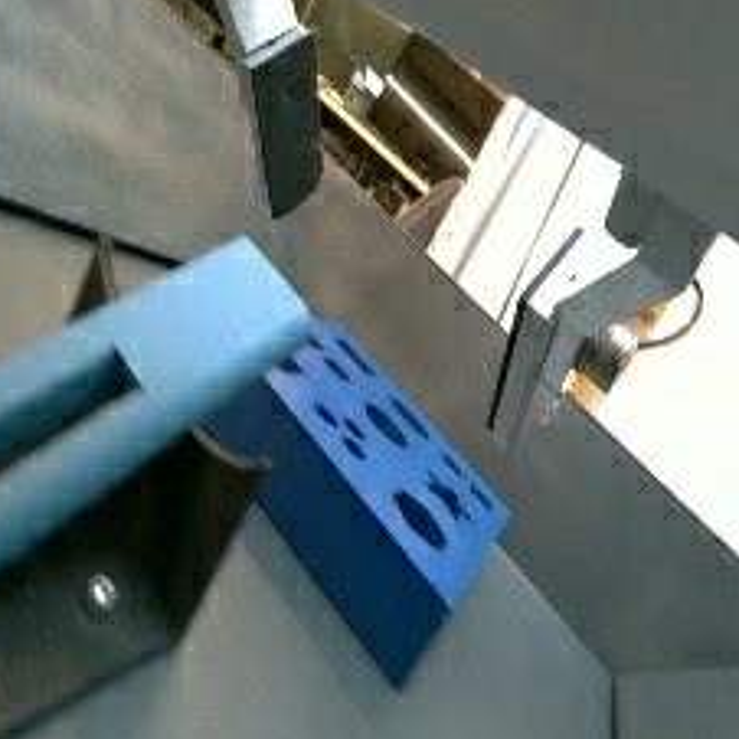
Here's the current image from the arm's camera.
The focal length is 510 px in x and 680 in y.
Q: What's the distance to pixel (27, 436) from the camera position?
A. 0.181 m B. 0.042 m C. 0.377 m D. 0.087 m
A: A.
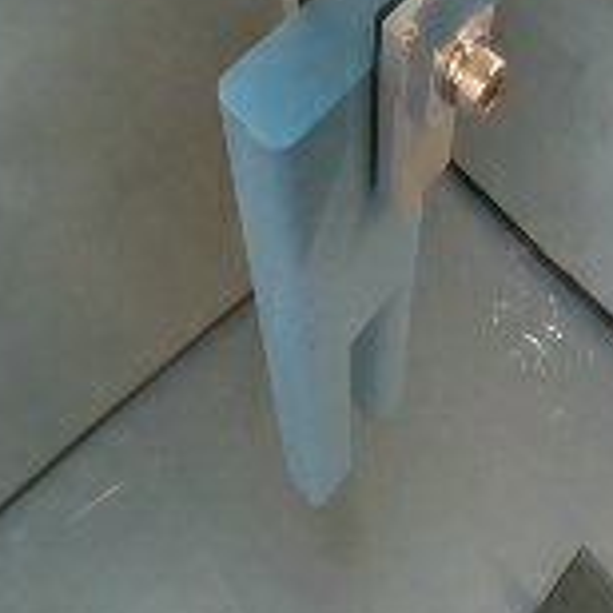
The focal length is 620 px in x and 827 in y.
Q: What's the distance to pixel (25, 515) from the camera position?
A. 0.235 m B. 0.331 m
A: B.
